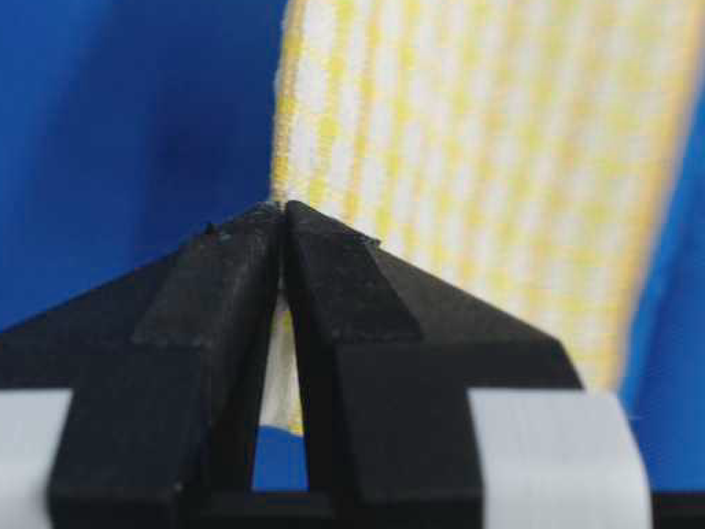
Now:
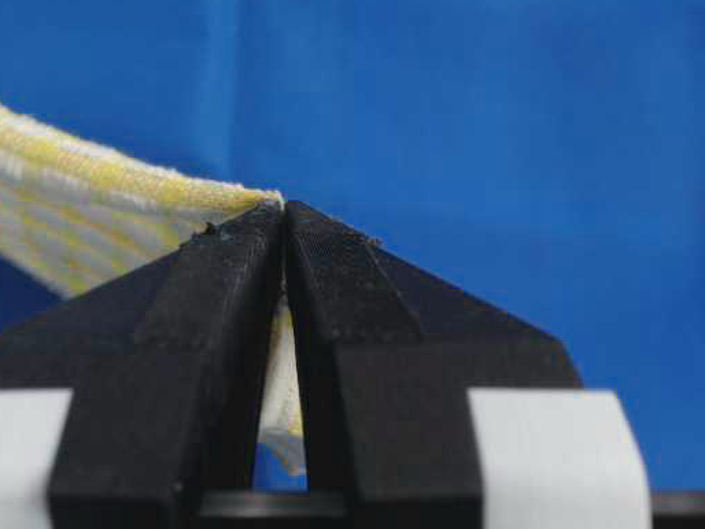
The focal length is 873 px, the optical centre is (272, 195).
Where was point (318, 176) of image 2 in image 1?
out of view
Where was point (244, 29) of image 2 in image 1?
out of view
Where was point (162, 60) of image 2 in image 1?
out of view
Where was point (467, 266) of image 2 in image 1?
out of view
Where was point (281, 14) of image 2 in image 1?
out of view
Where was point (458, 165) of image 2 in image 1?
out of view
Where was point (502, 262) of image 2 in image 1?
out of view
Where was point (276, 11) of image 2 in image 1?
out of view
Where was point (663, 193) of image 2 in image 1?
out of view
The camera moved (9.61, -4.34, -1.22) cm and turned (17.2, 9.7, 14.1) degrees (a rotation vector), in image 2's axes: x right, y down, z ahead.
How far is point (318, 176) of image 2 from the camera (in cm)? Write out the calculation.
Match in image 1: out of view, so can't triangulate
Depth ≈ 31.7 cm
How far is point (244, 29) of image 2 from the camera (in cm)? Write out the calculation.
Match in image 1: out of view, so can't triangulate
Depth ≈ 33.1 cm
